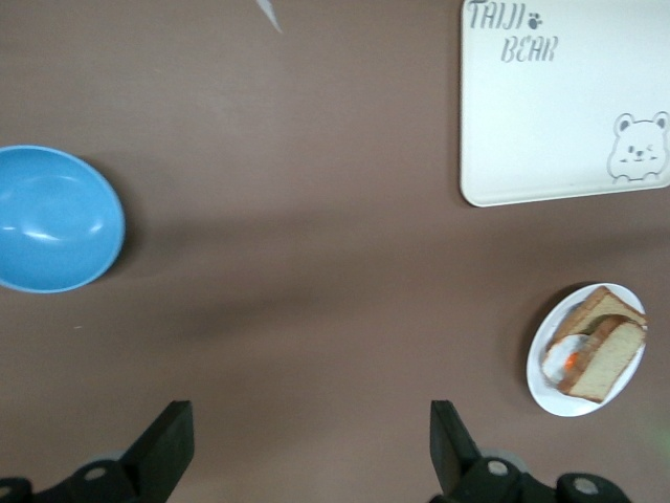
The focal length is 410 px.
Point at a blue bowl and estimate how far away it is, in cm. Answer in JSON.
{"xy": [61, 214], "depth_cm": 40.6}
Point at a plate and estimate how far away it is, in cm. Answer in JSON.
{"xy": [550, 398], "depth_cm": 63.2}
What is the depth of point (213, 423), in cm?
51.4
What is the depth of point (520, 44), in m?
0.512
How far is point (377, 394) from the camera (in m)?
0.571
